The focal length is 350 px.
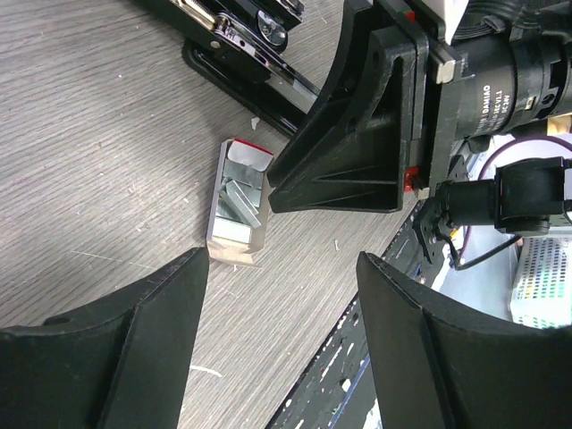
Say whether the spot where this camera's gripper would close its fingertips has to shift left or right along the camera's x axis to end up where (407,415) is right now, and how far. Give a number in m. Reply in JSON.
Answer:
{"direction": "right", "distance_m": 0.033}

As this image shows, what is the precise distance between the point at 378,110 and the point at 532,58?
0.245 feet

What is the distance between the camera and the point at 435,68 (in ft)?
0.455

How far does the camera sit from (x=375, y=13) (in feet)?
0.556

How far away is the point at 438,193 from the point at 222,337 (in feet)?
1.201

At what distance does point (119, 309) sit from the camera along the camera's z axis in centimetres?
8.1

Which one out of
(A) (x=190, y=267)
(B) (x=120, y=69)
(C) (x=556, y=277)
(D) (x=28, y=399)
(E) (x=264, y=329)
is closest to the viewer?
(D) (x=28, y=399)

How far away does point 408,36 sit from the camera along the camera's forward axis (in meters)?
0.142

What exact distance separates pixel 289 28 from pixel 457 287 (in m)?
0.451

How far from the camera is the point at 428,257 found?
1.491ft

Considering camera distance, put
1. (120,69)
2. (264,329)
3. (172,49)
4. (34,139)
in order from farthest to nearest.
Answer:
(264,329) > (172,49) > (120,69) > (34,139)

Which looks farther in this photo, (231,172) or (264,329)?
(264,329)

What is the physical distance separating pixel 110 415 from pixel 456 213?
481 millimetres

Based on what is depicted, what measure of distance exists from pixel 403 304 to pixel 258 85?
0.199 meters

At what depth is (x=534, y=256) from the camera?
0.768 meters

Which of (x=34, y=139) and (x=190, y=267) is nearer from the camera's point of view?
(x=190, y=267)

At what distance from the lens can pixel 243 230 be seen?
240mm

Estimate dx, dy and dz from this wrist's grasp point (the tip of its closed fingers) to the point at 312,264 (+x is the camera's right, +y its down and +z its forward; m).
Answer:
(0.024, 0.024, 0.152)

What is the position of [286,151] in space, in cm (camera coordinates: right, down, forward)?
(0.0, -4.0, 22.0)

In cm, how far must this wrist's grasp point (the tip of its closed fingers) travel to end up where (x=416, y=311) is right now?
7.5

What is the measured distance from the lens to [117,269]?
0.188 m

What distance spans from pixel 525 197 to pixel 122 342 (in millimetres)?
451

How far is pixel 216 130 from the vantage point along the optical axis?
23.6 centimetres

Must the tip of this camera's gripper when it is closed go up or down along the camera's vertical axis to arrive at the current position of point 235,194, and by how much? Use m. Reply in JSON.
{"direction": "up", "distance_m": 0.031}

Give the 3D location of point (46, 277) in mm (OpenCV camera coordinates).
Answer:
(-114, 29, 165)

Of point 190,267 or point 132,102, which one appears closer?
point 190,267

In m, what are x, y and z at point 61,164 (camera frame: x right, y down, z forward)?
(-0.111, -0.025, 0.171)
